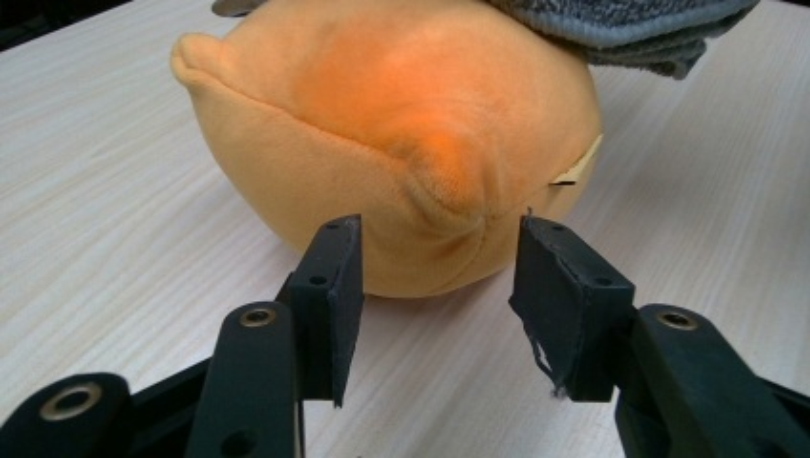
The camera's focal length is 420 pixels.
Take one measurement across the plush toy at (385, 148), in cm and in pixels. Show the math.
Real size ≈ 11.8 cm
Endpoints: (211, 148), (587, 148)
Size in the image = 587 − 211 = 376 px
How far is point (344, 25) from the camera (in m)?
0.127
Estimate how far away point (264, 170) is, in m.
0.130
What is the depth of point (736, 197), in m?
0.201
